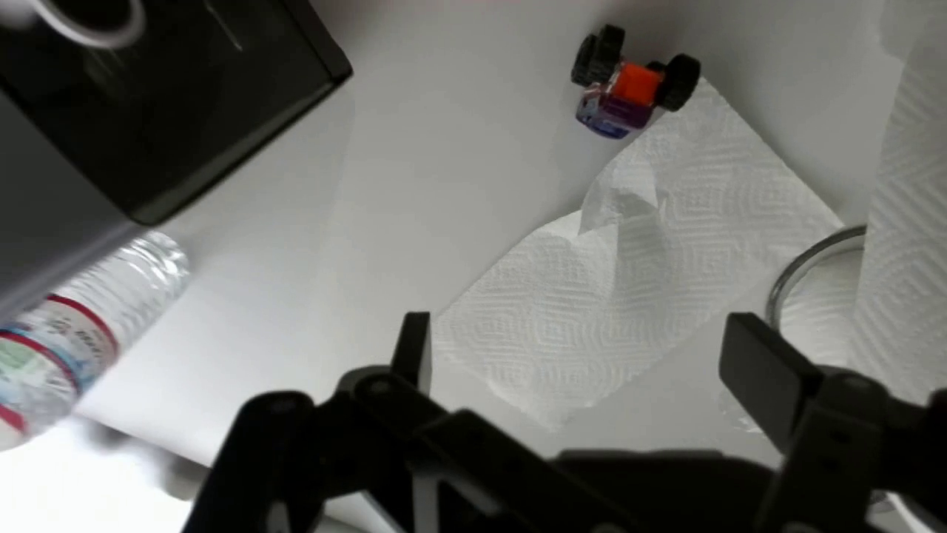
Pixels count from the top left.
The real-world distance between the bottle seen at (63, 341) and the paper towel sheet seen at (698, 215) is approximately 41 centimetres.
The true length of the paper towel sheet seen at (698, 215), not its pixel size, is 28 centimetres.
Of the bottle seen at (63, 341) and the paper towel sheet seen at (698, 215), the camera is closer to the bottle.
